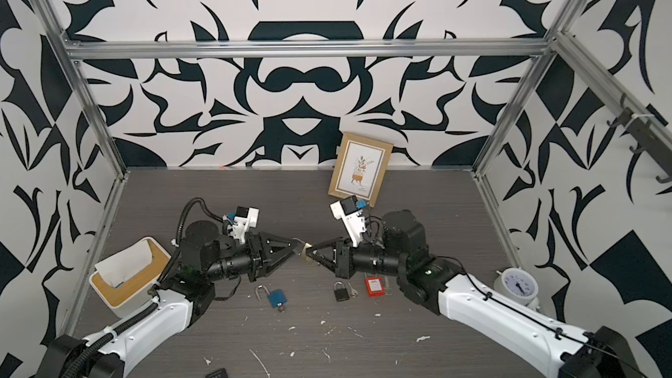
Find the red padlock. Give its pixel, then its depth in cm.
(374, 286), 96.1 cm
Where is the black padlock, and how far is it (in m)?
(341, 293), 0.963 m
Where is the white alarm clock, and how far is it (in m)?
(517, 284), 0.948 m
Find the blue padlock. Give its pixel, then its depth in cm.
(277, 298), 95.2 cm
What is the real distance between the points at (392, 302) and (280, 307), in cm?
28.1
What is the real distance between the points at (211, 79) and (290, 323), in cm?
68.0
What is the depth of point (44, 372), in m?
0.438
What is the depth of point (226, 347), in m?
0.884
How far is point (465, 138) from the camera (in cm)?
119.8
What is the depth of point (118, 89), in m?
1.057
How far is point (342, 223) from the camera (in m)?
0.707
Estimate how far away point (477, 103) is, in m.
1.113
